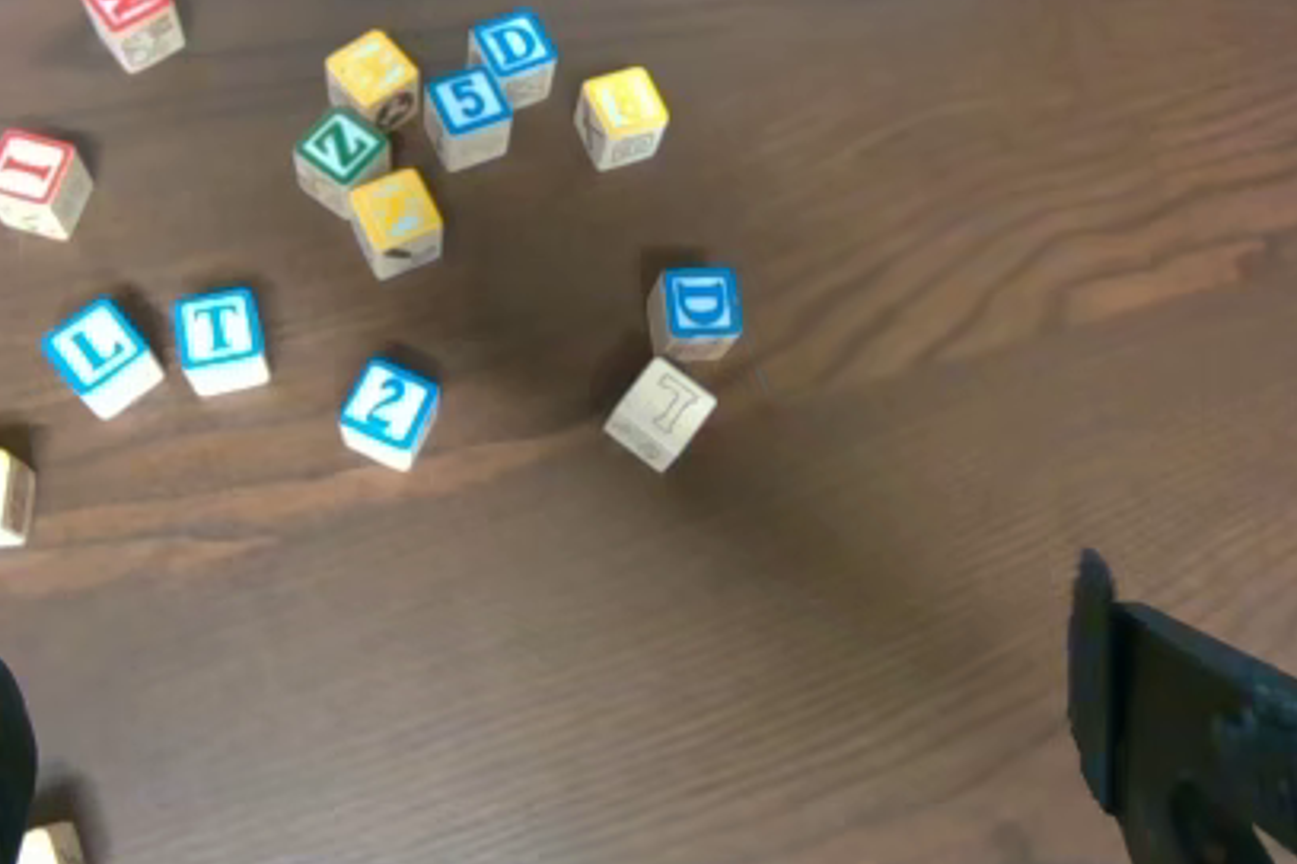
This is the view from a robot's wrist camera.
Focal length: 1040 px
Check whether the width of the yellow-faced cube at (619, 116) is under 1 inch. Answer: nope
Can you tell me which is farther away, the blue-faced cube at (103, 358) or the yellow-faced cube at (619, 116)? Answer: The yellow-faced cube, by depth.
Report the point-to-point distance between the yellow-faced cube at (619, 116) and the blue-faced cube at (103, 358). Roughly is fine. Answer: They're about 9 inches apart.
